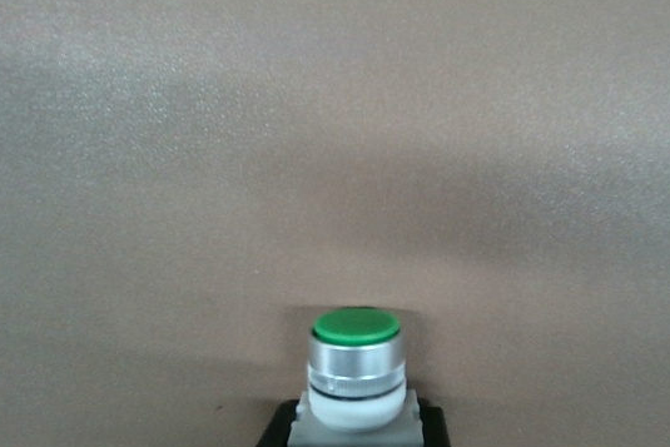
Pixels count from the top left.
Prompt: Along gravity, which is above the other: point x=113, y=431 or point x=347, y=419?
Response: Point x=347, y=419.

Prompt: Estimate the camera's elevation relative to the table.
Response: 140 millimeters.

